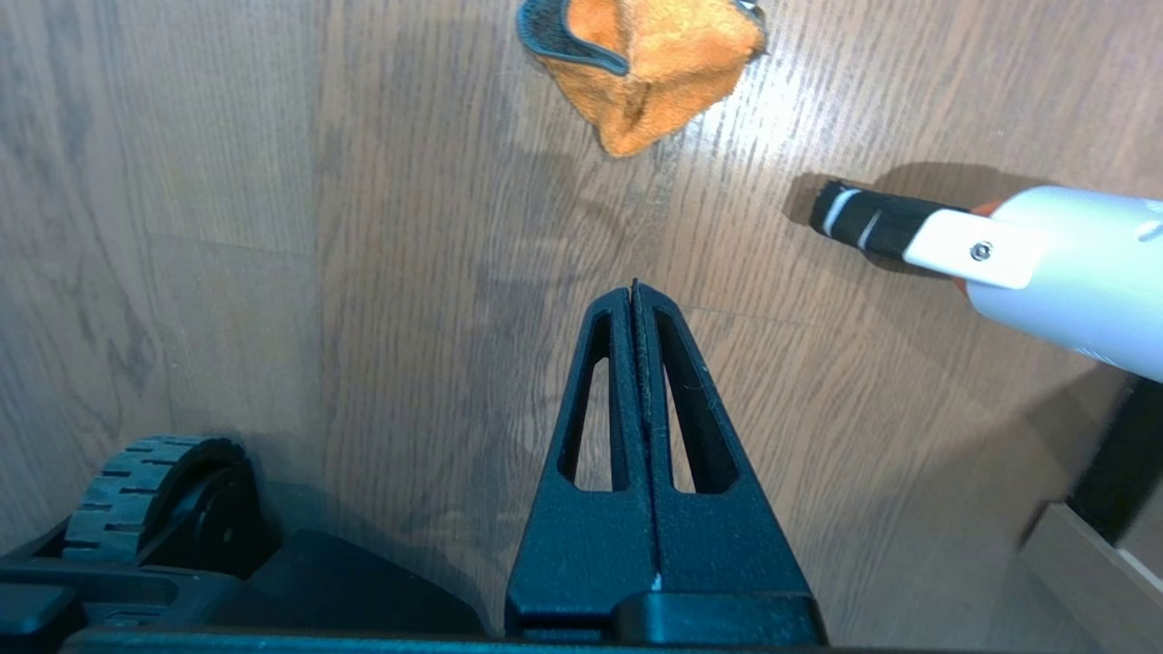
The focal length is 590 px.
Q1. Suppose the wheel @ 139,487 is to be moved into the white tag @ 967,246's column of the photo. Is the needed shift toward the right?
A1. Yes.

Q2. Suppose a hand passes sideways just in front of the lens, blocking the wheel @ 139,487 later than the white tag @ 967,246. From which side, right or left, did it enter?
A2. Right.

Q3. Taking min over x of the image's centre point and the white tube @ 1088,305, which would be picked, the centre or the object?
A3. The centre.

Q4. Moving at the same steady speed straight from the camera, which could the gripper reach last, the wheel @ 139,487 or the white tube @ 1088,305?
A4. The wheel.

